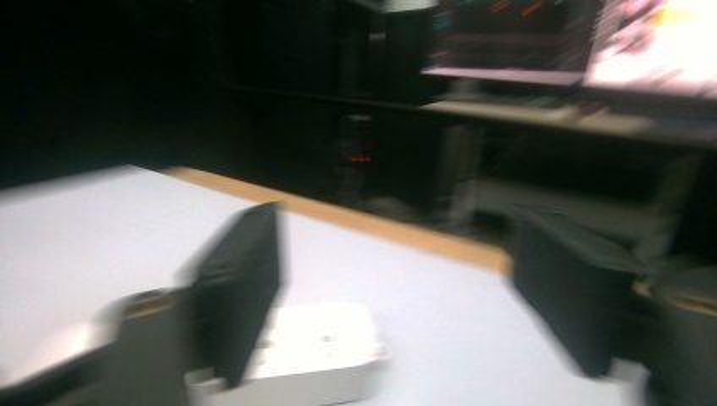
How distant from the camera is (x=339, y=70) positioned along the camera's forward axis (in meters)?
1.829

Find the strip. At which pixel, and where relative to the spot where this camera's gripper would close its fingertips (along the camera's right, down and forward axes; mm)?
(311, 351), offset (-40, 93, 135)

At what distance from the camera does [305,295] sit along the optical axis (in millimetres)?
359

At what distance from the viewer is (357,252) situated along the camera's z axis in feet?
1.462

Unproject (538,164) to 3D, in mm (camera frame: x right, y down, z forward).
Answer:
(1017, -212, 2063)

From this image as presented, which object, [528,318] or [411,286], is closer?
[528,318]

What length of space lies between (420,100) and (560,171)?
0.870 meters

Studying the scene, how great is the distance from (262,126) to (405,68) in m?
0.898

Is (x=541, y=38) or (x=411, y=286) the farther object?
(x=541, y=38)

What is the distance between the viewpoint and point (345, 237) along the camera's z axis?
480 millimetres

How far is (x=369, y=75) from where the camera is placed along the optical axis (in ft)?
7.261

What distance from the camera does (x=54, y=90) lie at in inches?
44.86

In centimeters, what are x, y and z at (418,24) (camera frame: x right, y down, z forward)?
(32.7, -96.2, 197.8)

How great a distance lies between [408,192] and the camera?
2.290m

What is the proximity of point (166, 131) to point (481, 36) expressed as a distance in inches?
55.37

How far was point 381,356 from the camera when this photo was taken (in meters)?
0.280

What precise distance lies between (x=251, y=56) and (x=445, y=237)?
1333 mm

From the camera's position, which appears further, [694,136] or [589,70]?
[589,70]
